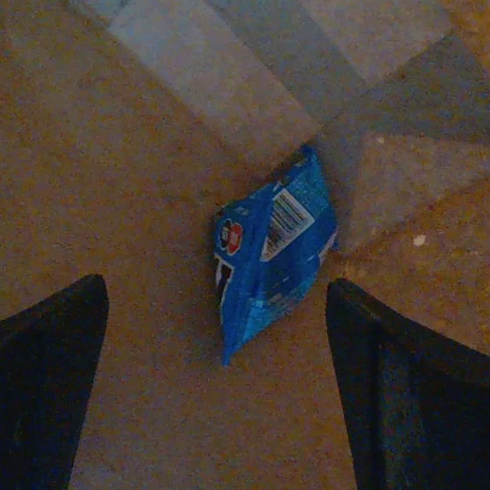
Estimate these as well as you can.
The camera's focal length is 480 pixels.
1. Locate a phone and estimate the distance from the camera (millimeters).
not in view
